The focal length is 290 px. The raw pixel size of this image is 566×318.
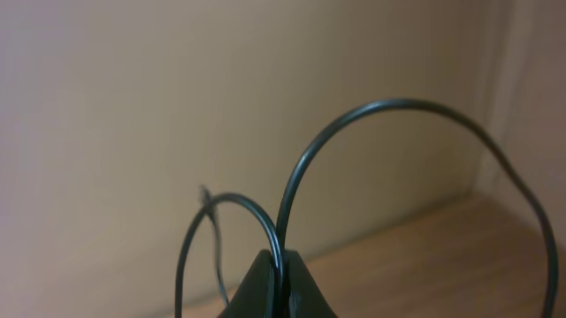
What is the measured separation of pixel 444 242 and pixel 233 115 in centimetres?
39.5

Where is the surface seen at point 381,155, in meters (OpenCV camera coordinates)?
(0.155, -0.005, 0.438)

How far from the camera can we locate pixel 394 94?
0.390 meters

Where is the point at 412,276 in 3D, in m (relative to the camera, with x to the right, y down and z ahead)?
(0.202, 0.180, 0.434)

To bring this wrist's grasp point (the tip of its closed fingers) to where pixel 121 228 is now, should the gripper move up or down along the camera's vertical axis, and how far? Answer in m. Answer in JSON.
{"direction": "down", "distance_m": 0.060}

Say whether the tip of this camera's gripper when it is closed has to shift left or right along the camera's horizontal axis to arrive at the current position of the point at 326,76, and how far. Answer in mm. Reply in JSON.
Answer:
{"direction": "right", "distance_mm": 57}

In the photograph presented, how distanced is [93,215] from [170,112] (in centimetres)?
17.5

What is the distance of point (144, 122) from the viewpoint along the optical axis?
0.321m

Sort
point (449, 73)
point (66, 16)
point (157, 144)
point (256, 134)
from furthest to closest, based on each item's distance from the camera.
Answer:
point (449, 73) > point (256, 134) > point (157, 144) > point (66, 16)

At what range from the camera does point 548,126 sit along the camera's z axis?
0.388m

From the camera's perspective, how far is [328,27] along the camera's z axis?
32.2 cm

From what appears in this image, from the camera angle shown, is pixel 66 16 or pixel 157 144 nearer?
pixel 66 16

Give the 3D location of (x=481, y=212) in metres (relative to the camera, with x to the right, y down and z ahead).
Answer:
(0.350, 0.095, 0.494)

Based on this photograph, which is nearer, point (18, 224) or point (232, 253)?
point (18, 224)

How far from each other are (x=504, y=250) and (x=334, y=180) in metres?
0.278

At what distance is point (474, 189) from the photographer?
537mm

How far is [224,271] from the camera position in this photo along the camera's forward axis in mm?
478

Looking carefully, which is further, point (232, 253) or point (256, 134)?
point (232, 253)

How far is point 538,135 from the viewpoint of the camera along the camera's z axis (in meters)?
0.407

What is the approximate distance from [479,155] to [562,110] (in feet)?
0.476

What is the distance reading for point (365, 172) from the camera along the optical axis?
0.448 meters

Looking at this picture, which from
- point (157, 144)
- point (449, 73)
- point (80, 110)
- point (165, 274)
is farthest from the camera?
point (165, 274)

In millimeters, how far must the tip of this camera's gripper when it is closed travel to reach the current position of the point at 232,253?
392

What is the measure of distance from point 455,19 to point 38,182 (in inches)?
21.19

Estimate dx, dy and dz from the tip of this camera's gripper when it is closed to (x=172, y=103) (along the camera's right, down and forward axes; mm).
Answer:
(-120, -95, 224)

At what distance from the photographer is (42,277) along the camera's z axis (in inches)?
15.40

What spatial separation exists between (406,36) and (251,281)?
1.223 ft
